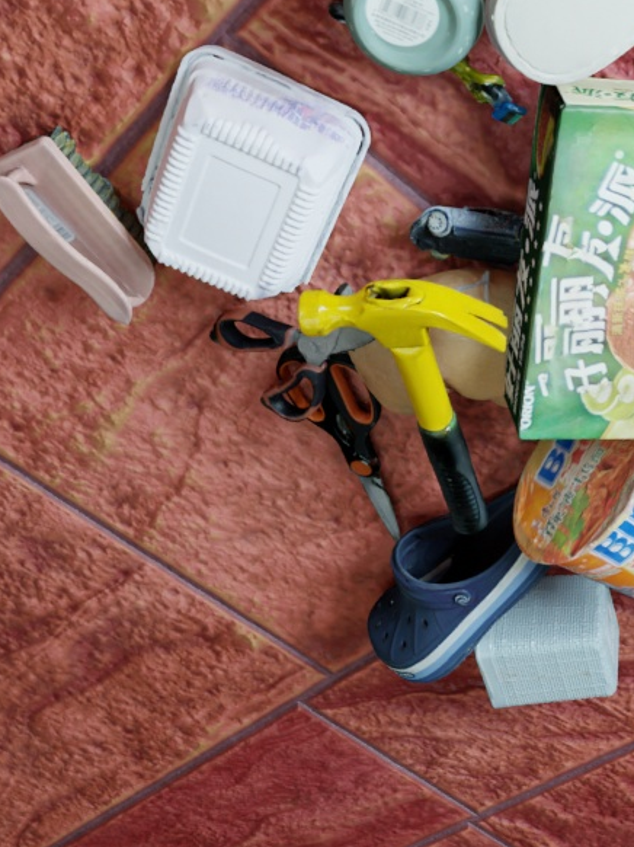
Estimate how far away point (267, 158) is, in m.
0.900
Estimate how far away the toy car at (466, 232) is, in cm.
93.2
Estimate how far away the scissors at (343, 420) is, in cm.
110.9
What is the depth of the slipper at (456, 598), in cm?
112.4
